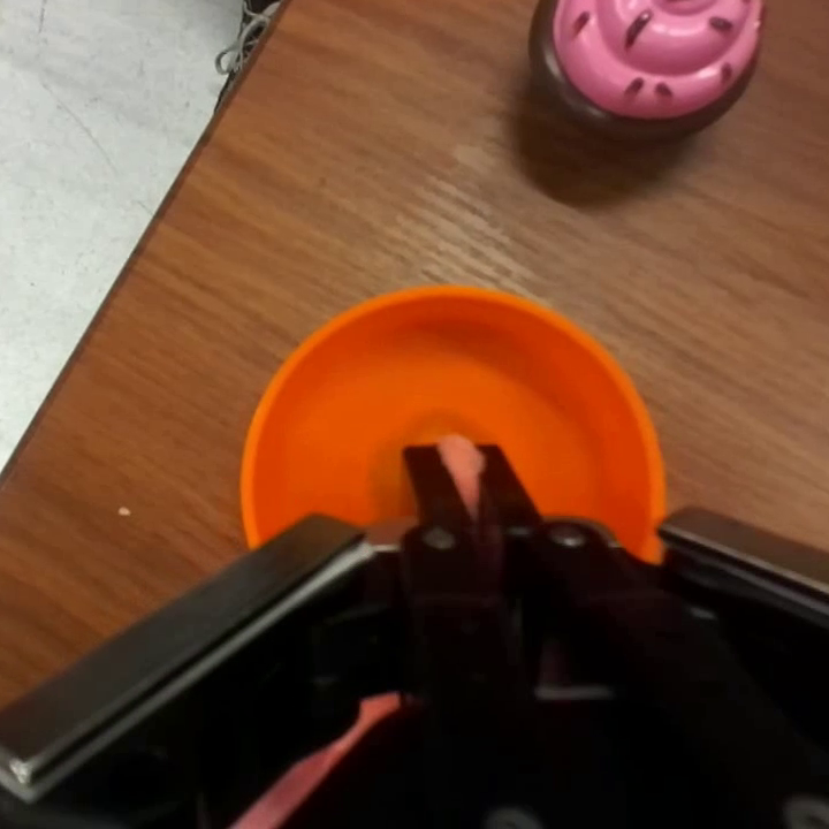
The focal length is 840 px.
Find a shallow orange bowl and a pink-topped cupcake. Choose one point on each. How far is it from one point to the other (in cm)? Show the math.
Shallow orange bowl: at (443, 360), depth ≈ 20.1 cm
Pink-topped cupcake: at (643, 61), depth ≈ 17.8 cm
Difference across the image ≈ 7.3 cm
Depth difference = 20.1 − 17.8 = 2.3 cm
Distance = √(difference across the image² + depth difference²) = √(7.3² + 2.3²) = 7.7 cm
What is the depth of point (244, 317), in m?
0.223
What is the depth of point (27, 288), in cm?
104.0
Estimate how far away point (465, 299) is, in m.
0.185
